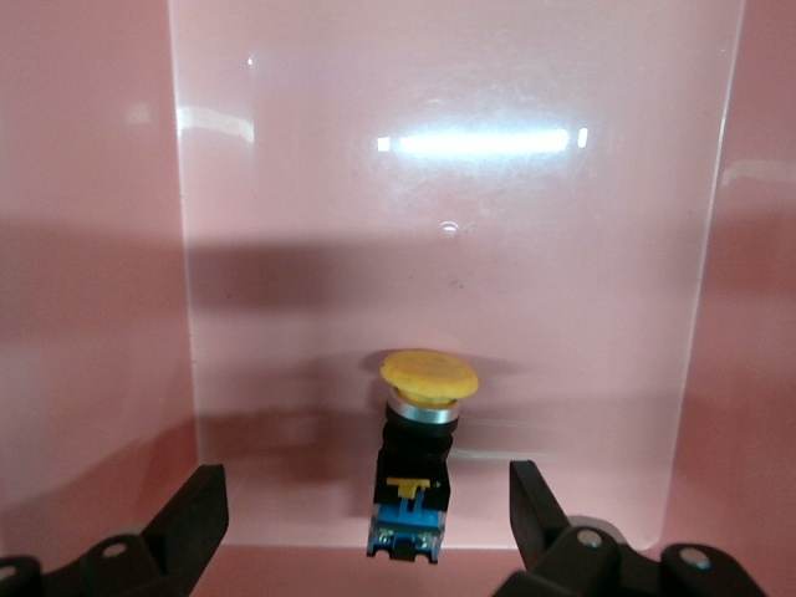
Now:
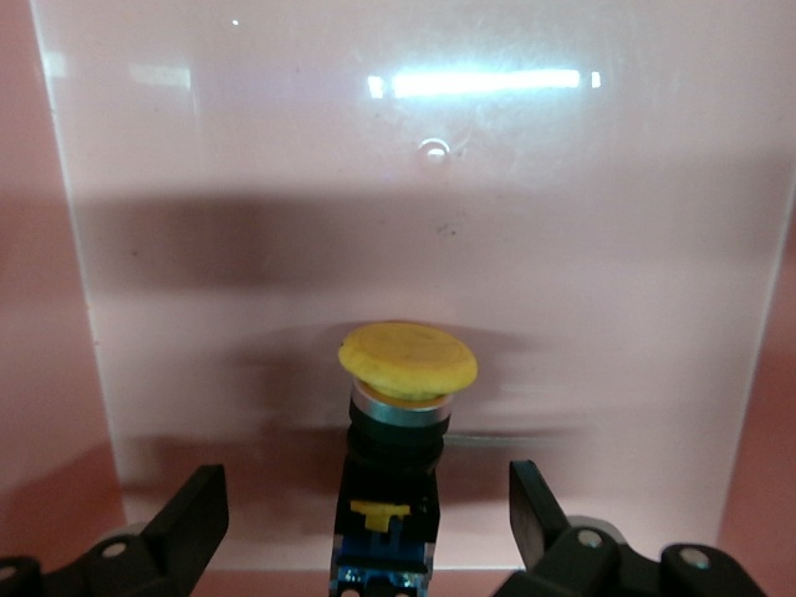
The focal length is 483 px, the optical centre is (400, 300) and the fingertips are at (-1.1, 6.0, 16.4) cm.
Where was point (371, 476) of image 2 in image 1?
[401, 461]
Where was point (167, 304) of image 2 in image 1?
[249, 328]
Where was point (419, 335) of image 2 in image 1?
[437, 359]
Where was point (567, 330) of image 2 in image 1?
[544, 357]
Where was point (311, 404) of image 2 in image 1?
[354, 411]
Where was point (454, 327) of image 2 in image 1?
[461, 355]
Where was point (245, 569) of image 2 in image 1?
[289, 544]
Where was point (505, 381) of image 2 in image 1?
[499, 395]
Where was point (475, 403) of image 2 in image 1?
[476, 411]
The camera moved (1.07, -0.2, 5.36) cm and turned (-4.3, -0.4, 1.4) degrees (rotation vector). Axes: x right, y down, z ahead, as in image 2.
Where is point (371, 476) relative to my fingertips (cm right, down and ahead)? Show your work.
In image 1: (401, 461)
Lens distortion: small
Without the rotation = (401, 461) rotated by (4.3, 0.4, -1.4) degrees = (408, 422)
Parallax in y = 422 − 476 = -54 px
Pixels from centre = 422 − 300 = 122 px
Depth = (focal length × move down − pixels from centre × move ahead) ÷ parallax = (483 × (-0.2) − 122 × 5.36) ÷ (-54) = (-96.6 − 653.92) ÷ (-54) = -750.52 ÷ (-54) = 13.9 cm
Right of the camera = (x − centre x) × depth ÷ focal length = (371 − 400) × 13.9 ÷ 483 = -0.8 cm
Down from the camera = (y − centre y) × depth ÷ focal length = (476 − 300) × 13.9 ÷ 483 = 5.1 cm
From the fingertips = (right, down, depth) − fingertips = (-0.8, 5.1, 13.9) − (-1.1, 6.0, 16.4) = (0.3, -0.9, -2.5) cm
Is that point where the fingertips would close? maybe
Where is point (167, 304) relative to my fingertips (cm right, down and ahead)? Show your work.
In image 1: (249, 328)
Lens distortion: small
Without the rotation = (249, 328) rotated by (4.3, 0.4, -1.4) degrees = (253, 295)
Parallax in x = 253 − 167 = 86 px
Pixels from centre = 253 − 400 = -147 px
Depth = (focal length × move right − pixels from centre × move ahead) ÷ parallax = (483 × 1.07 − (-147) × 5.36) ÷ 86 = (516.81 − (-787.92)) ÷ 86 = 1304.73 ÷ 86 = 15.2 cm
Right of the camera = (x − centre x) × depth ÷ focal length = (167 − 400) × 15.2 ÷ 483 = -7.3 cm
Down from the camera = (y − centre y) × depth ÷ focal length = (304 − 300) × 15.2 ÷ 483 = 0.1 cm
From the fingertips = (right, down, depth) − fingertips = (-7.3, 0.1, 15.2) − (-1.1, 6.0, 16.4) = (-6.2, -5.9, -1.2) cm
Is that point where the fingertips would close? no
